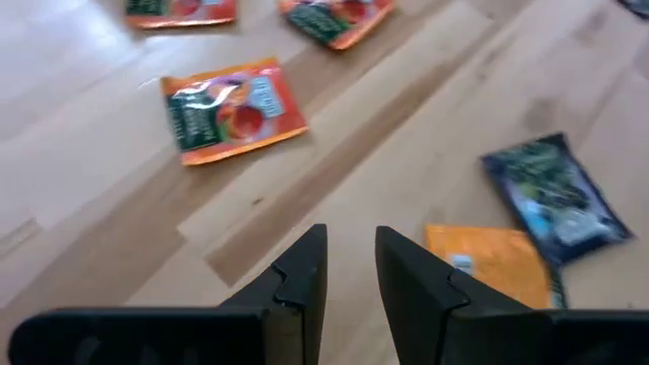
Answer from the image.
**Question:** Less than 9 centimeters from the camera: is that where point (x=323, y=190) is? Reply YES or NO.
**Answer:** NO

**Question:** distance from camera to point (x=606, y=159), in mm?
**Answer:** 229

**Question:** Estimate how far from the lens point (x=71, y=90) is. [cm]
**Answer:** 20.1

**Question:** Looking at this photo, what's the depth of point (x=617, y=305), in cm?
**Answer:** 18.9

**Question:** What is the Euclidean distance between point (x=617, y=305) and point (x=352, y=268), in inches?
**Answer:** 6.2

